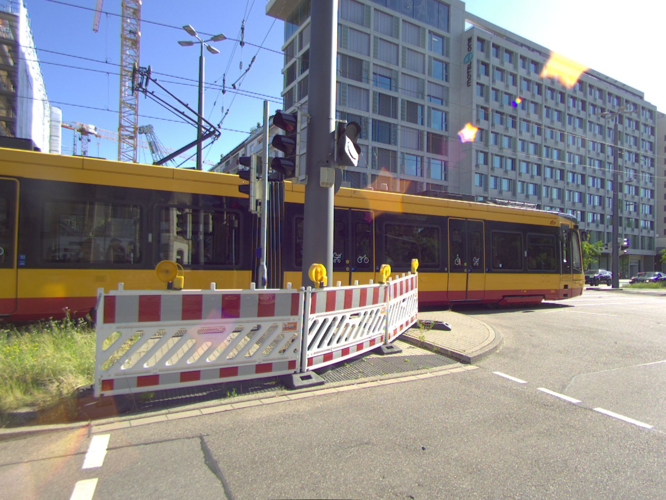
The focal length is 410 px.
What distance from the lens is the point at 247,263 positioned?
9.50 meters

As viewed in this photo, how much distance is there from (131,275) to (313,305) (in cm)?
491

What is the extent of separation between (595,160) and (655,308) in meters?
66.7

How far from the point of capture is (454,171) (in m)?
54.3

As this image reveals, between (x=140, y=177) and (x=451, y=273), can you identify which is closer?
(x=140, y=177)

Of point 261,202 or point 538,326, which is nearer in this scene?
point 261,202

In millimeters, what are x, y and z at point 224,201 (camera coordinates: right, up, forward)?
(-2464, 1063, 9187)

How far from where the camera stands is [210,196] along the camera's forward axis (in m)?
8.97

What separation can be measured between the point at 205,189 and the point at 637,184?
89.3m

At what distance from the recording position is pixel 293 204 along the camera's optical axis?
988 centimetres

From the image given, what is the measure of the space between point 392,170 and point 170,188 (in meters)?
42.2

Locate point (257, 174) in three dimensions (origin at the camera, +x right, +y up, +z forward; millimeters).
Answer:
(-1776, 1686, 9525)

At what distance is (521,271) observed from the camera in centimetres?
1382

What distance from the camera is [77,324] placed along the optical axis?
24.9 ft

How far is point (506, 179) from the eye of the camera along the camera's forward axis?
187 feet

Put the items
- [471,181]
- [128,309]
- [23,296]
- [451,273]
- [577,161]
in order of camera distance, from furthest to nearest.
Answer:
[577,161] > [471,181] > [451,273] > [23,296] > [128,309]

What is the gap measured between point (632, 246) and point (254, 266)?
85.3m

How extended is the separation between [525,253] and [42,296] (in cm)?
1441

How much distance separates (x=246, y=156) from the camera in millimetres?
7893

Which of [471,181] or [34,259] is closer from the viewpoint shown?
[34,259]

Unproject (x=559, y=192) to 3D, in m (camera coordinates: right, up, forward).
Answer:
(34.28, 8.37, 63.41)

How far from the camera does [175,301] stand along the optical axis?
4028mm

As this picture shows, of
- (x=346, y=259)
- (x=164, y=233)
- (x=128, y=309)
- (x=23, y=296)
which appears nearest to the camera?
(x=128, y=309)
